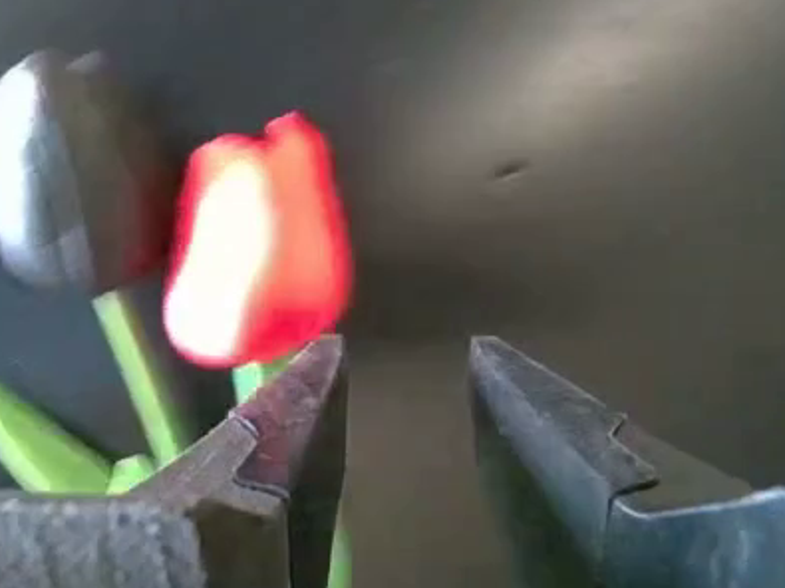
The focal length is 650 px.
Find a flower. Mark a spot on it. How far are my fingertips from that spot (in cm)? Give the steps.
Where the fingertips would meet: pixel (415, 370), depth ≈ 11.0 cm
Flower: pixel (261, 251), depth ≈ 10.0 cm
Ahead = object depth - fingertip depth = 10.0 - 11.0 = -1.0 cm
Right of the fingertips ≈ -2.5 cm
Down from the fingertips ≈ -2.0 cm
Distance = sqrt(ahead^2 + right^2 + down^2) = sqrt((-1.0)^2 + (-2.5)^2 + (-2.0)^2) = 3.4 cm
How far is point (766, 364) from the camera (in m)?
0.148
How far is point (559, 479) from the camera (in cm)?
7.0
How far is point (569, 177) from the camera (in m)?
0.141
